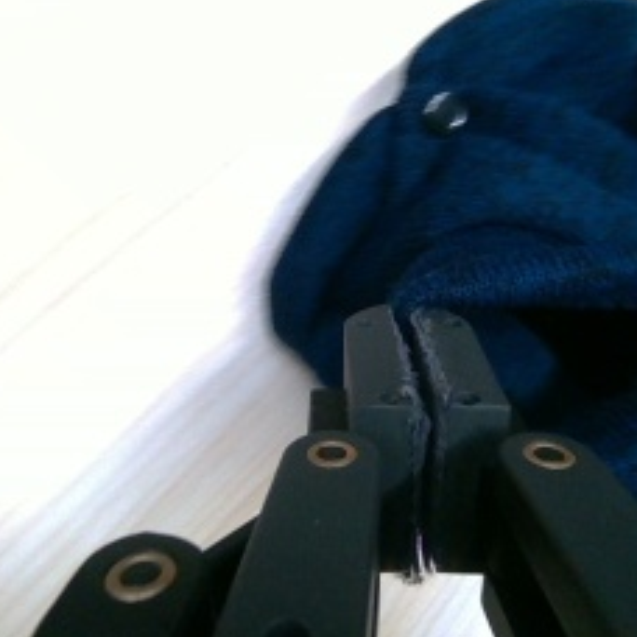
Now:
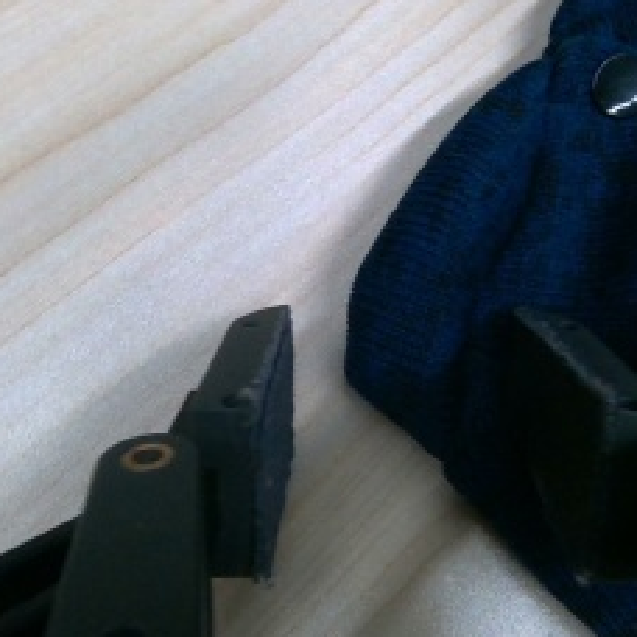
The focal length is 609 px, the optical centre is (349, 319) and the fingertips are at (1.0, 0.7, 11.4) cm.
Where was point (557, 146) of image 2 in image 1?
[398, 168]
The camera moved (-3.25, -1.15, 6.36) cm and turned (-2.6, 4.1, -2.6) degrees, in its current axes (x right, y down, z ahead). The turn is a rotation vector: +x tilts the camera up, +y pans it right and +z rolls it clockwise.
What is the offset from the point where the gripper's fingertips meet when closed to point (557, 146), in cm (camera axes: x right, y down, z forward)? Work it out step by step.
Match in image 1: (398, 168)
Lens distortion: small
Corrected for the turn = (398, 168) rotated by (2.6, -4.1, 2.6) degrees = (362, 140)
Disparity in x = 362 - 557 = -195 px
Pixels from centre = 362 - 349 = 13 px
Depth = (focal length · move right - pixels from centre · move ahead) / disparity = (609 · (-3.25) - 13 · 6.36) / (-195) = (-1979.25 - 82.68) / (-195) = -2061.93 / (-195) = 10.6 cm
Right of the camera = (x - centre x) · depth / focal length = (557 - 349) · 10.6 / 609 = 3.6 cm
Down from the camera = (y - centre y) · depth / focal length = (146 - 319) · 10.6 / 609 = -3.0 cm
From the fingertips = (right, down, depth) - fingertips = (3.6, -3.0, 10.6) - (1.0, 0.7, 11.4) = (2.6, -3.7, -0.8) cm
If I closed now, would that point be between the fingertips? no
